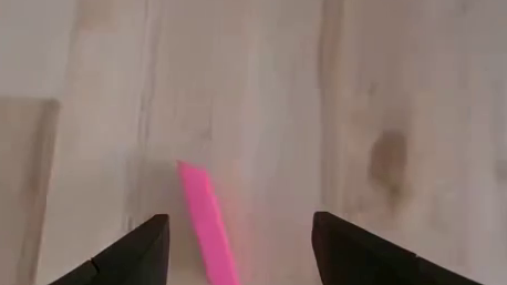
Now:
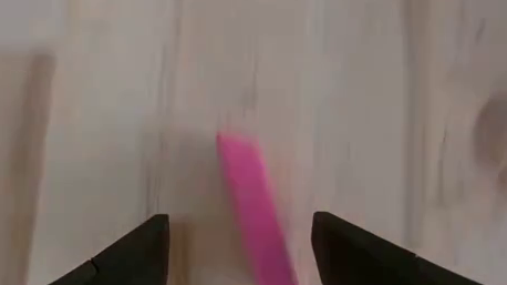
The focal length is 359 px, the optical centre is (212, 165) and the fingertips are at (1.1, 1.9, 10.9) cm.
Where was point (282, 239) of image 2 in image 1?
[228, 240]
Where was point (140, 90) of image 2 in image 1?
[123, 127]
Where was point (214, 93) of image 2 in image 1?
[180, 131]
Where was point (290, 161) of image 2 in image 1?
[235, 181]
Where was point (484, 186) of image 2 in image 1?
[378, 201]
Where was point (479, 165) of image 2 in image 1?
[374, 186]
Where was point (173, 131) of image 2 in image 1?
[148, 159]
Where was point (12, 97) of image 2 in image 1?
[26, 133]
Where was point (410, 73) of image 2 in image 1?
[323, 117]
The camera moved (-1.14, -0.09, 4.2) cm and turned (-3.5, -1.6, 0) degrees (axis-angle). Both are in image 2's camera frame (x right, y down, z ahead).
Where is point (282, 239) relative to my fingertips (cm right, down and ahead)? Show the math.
In image 1: (228, 240)
Lens distortion: small
With the camera's turn undone = (228, 240) rotated by (3.5, 1.6, 0) degrees = (238, 217)
Parallax in x = 238 - 282 = -44 px
Pixels from centre = 238 - 212 = 26 px
Depth = (focal length × move right - pixels from centre × move ahead) / parallax = (359 × (-1.14) - 26 × 4.2) / (-44) = (-409.26 - 109.2) / (-44) = -518.46 / (-44) = 11.8 cm
Right of the camera = (x - centre x) × depth / focal length = (282 - 212) × 11.8 / 359 = 2.3 cm
Down from the camera = (y - centre y) × depth / focal length = (239 - 165) × 11.8 / 359 = 2.4 cm
From the fingertips = (right, down, depth) - fingertips = (2.3, 2.4, 11.8) - (1.1, 1.9, 10.9) = (1.2, 0.5, 0.9) cm
Between the fingers? maybe
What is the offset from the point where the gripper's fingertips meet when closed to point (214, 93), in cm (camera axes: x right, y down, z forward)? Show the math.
In image 1: (180, 131)
Lens distortion: small
With the camera's turn undone = (180, 131) rotated by (3.5, 1.6, 0) degrees = (190, 109)
Parallax in x = 190 - 214 = -24 px
Pixels from centre = 190 - 212 = -22 px
Depth = (focal length × move right - pixels from centre × move ahead) / parallax = (359 × (-1.14) - (-22) × 4.2) / (-24) = (-409.26 - (-92.4)) / (-24) = -316.86 / (-24) = 13.2 cm
Right of the camera = (x - centre x) × depth / focal length = (214 - 212) × 13.2 / 359 = 0.1 cm
Down from the camera = (y - centre y) × depth / focal length = (93 - 165) × 13.2 / 359 = -2.6 cm
From the fingertips = (right, down, depth) - fingertips = (0.1, -2.6, 13.2) - (1.1, 1.9, 10.9) = (-1.0, -4.5, 2.3) cm
Between the fingers? no
